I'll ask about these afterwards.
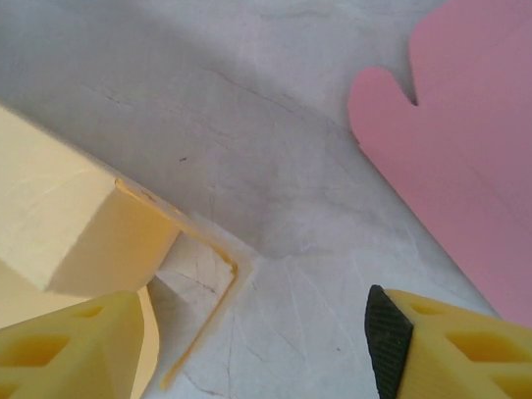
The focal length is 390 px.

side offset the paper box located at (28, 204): left by 6.7 cm
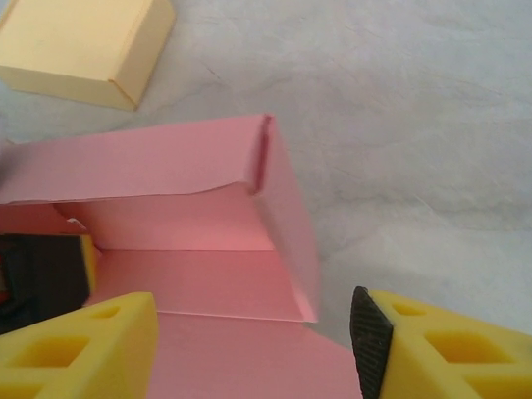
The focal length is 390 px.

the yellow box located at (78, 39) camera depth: 32.7 cm
